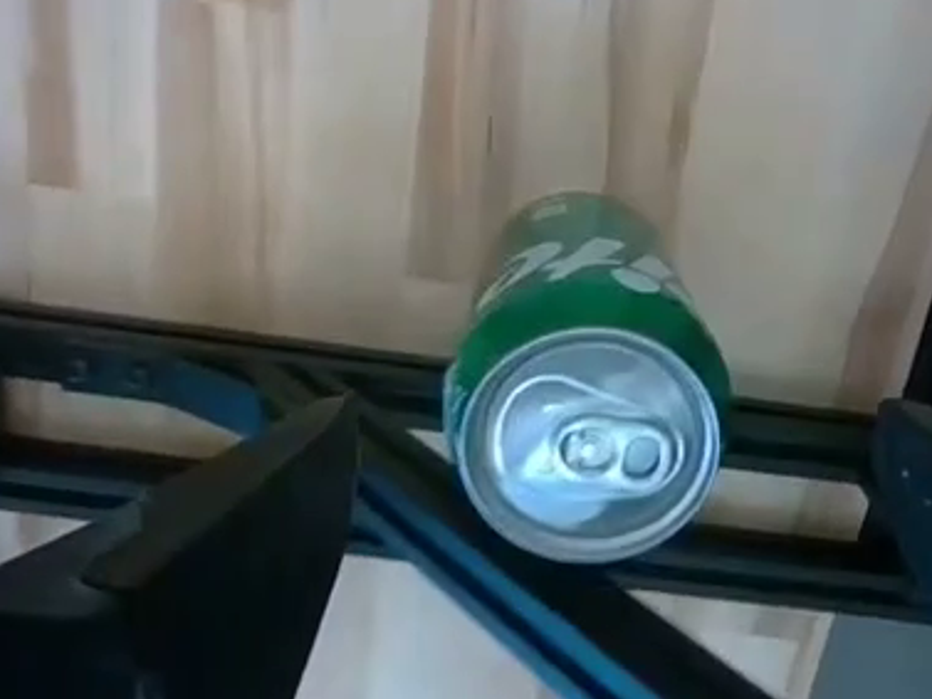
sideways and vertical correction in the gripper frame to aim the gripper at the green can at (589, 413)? Move the gripper 0.2 centimeters to the left and 2.3 centimeters down.
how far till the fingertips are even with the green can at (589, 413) 4.7 centimeters or so.
